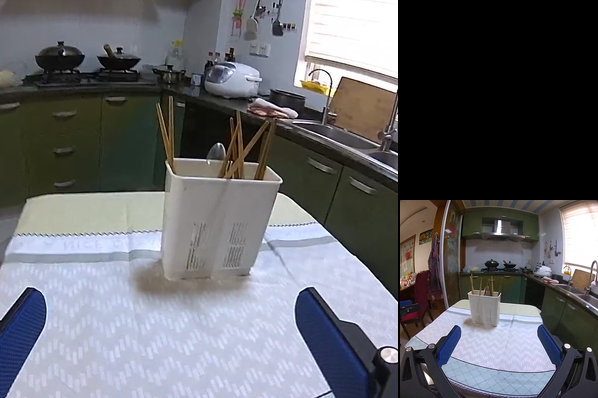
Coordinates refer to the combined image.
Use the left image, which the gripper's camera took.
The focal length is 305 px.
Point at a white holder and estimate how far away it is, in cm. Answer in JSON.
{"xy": [219, 224], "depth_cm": 38.4}
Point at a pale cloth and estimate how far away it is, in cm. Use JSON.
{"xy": [163, 353], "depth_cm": 31.2}
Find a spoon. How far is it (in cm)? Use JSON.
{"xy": [216, 153], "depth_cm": 40.3}
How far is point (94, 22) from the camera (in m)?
1.912
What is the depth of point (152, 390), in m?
0.268
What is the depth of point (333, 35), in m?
1.360
